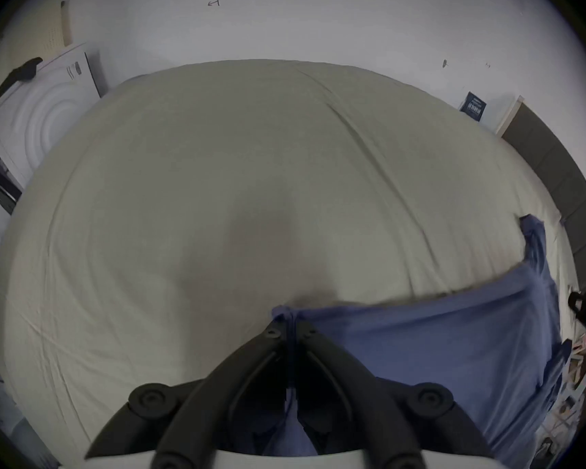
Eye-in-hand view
Depth comparison of the point at [411, 104] and the point at [293, 185]: the farther is the point at [411, 104].
Depth comparison of the point at [119, 264] and the point at [269, 97]: the farther is the point at [269, 97].
Depth comparison of the point at [156, 155] and the point at [290, 300]: the farther is the point at [156, 155].
The depth at the point at [424, 368] is 0.114 m.
Straight-line distance, the point at [293, 185] to the point at [424, 368]: 0.208 m.
The vector from the point at [290, 300] to the point at [156, 155] has a length of 0.241 m.
